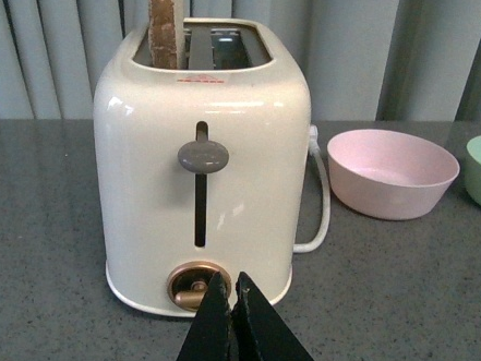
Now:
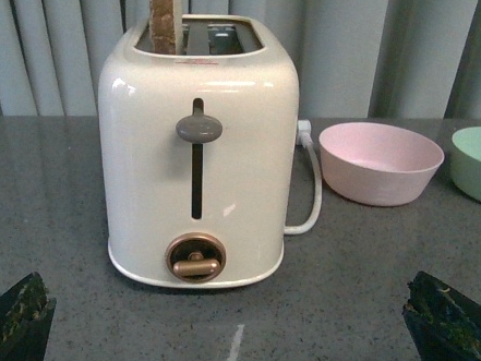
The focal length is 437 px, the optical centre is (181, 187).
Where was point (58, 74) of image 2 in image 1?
[54, 77]
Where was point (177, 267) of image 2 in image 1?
[179, 298]
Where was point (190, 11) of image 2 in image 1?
[192, 12]
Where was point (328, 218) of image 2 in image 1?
[338, 233]
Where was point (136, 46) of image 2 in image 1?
[135, 58]
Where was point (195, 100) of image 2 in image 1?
[199, 124]
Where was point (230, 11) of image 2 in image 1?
[234, 10]
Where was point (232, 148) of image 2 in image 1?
[239, 174]
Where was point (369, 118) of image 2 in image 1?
[377, 121]
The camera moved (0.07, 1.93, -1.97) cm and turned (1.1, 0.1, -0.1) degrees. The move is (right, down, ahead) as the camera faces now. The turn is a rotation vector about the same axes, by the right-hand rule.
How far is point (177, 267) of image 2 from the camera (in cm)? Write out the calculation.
Same point in image 1: (179, 298)
Lens distortion: small
With the camera's turn undone = (179, 298) rotated by (-1.1, -0.1, 0.1) degrees = (178, 307)
Parallax in y = 307 − 267 = 40 px
Pixels from centre = 307 − 187 = 120 px
Depth = (focal length × move down − pixels from centre × move ahead) / parallax = (437 × 1.93 − 120 × (-1.97)) / 40 = (843.41 − (-236.4)) / 40 = 1079.81 / 40 = 27.0 cm
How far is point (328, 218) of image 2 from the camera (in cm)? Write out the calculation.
Same point in image 1: (338, 233)
Lens distortion: small
With the camera's turn undone = (338, 233) rotated by (-1.1, -0.1, 0.1) degrees = (337, 242)
Parallax in y = 242 − 218 = 24 px
Pixels from centre = 242 − 187 = 55 px
Depth = (focal length × move down − pixels from centre × move ahead) / parallax = (437 × 1.93 − 55 × (-1.97)) / 24 = (843.41 − (-108.35)) / 24 = 951.76 / 24 = 39.7 cm
